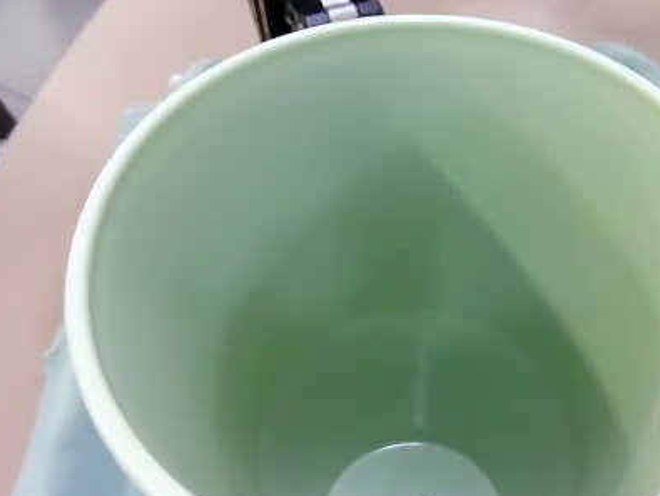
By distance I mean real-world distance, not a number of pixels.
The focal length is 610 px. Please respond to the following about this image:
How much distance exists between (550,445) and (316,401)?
0.209 ft

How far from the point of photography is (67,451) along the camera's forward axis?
0.209 metres

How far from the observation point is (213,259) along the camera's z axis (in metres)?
0.118

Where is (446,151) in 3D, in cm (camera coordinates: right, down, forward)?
(2.4, -2.0, 12.3)

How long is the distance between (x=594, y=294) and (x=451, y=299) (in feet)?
0.128

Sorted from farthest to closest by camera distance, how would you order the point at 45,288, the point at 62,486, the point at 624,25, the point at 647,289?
the point at 624,25 → the point at 45,288 → the point at 62,486 → the point at 647,289

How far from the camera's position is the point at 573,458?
13.7 cm

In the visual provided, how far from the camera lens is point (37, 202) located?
34.3 centimetres

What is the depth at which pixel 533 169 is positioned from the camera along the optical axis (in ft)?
0.384

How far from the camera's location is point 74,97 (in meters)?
0.414

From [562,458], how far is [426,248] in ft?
0.215

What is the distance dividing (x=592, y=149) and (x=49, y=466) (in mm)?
210

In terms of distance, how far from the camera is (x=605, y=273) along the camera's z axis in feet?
0.374

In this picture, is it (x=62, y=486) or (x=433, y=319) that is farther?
(x=62, y=486)

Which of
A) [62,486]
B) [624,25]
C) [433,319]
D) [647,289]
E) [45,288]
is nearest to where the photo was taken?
[647,289]

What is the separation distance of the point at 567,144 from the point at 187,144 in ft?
0.231

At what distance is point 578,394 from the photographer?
0.133 meters

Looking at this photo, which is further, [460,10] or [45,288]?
[460,10]

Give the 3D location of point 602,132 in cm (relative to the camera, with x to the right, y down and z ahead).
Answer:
(5.0, -2.1, 10.2)

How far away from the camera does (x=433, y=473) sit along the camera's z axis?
6.91 inches

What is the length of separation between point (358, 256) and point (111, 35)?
422 mm

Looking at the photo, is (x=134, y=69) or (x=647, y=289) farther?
(x=134, y=69)

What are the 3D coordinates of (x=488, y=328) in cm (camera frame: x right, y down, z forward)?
(4.0, 2.1, 14.9)
